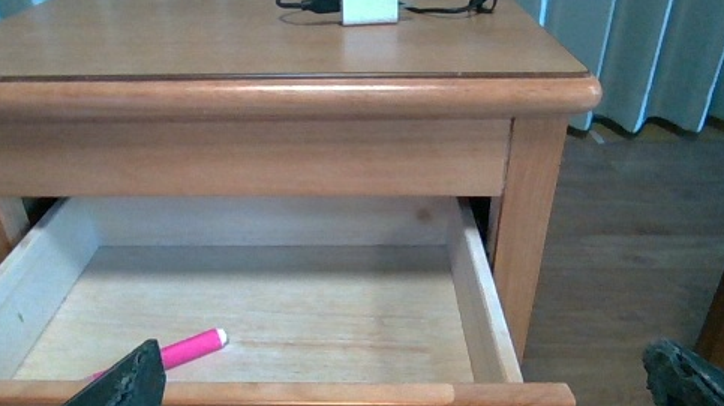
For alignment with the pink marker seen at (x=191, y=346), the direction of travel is left.
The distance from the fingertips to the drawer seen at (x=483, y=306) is 29 cm.
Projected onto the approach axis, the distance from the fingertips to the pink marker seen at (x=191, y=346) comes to 25 cm.
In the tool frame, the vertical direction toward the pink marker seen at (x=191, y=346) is down.
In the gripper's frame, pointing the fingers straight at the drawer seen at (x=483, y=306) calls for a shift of 8 cm to the right and 17 cm down.
